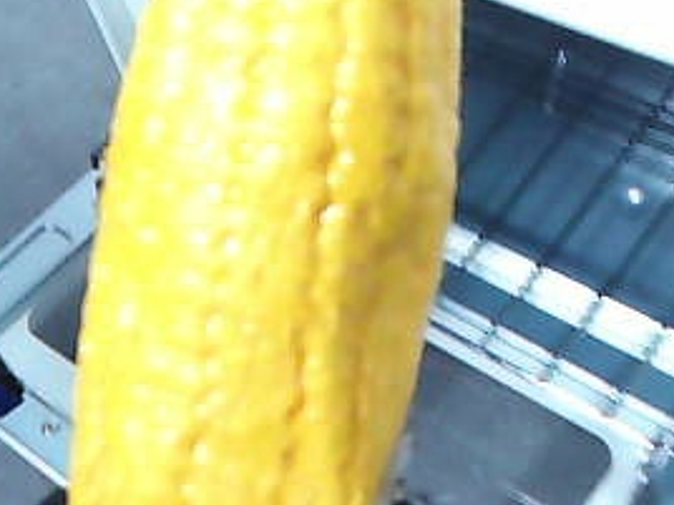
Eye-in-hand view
Query: At which pixel can you see the corn, and how far away, in centimetres?
Result: 270,327, 9.7 centimetres
